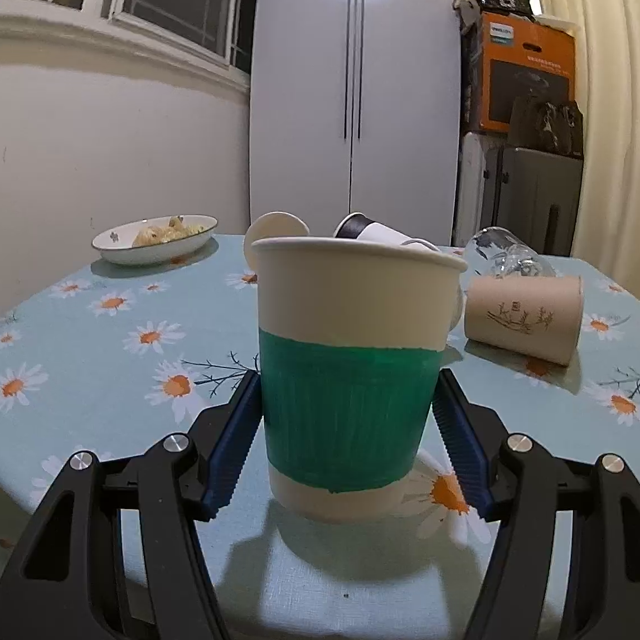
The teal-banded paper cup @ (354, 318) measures five centimetres across.
